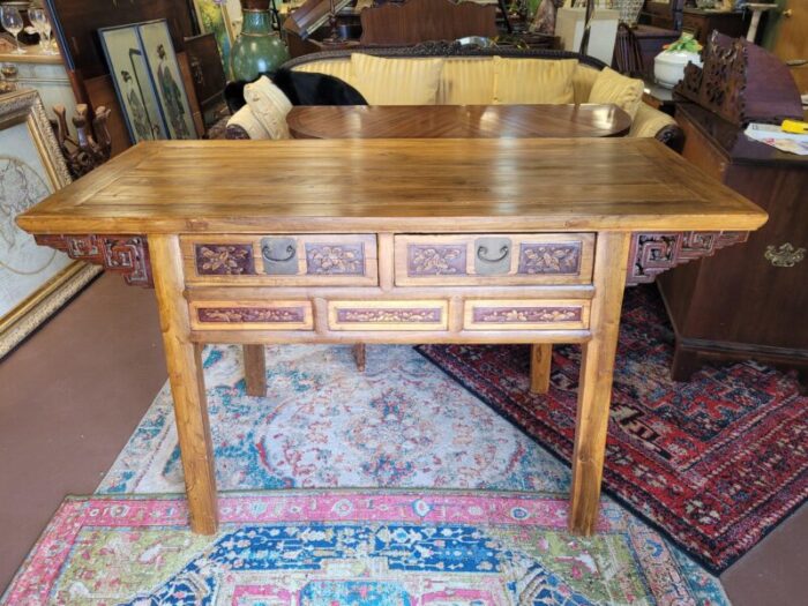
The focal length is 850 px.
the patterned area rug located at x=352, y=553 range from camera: 210 cm
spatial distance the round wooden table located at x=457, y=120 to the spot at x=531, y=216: 137 cm
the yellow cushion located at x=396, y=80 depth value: 406 cm
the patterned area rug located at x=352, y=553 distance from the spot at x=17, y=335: 159 cm
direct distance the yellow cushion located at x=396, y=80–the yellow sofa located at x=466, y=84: 35 cm
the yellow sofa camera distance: 415 cm
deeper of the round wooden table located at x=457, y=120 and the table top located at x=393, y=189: the round wooden table
